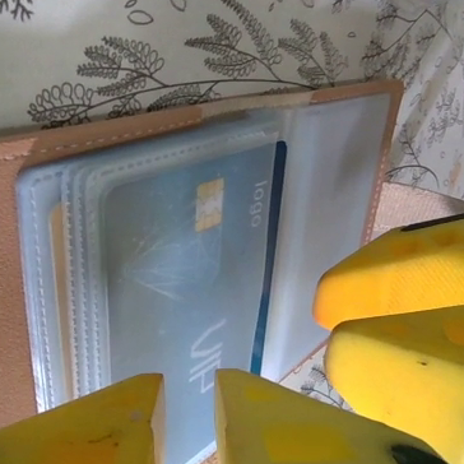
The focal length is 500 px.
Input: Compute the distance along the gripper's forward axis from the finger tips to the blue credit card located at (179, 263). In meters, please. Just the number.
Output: 0.025
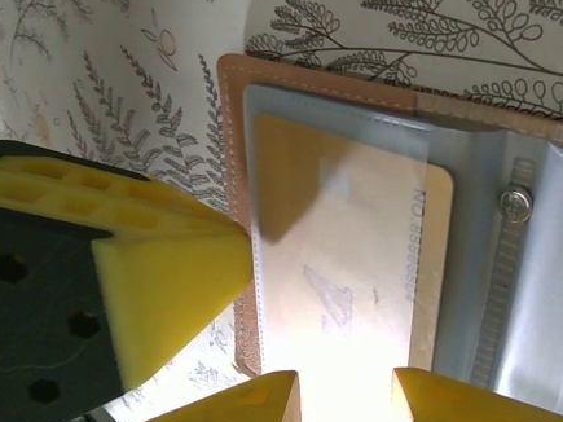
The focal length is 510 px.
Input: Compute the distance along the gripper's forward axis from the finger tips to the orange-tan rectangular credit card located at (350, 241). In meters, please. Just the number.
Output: 0.031
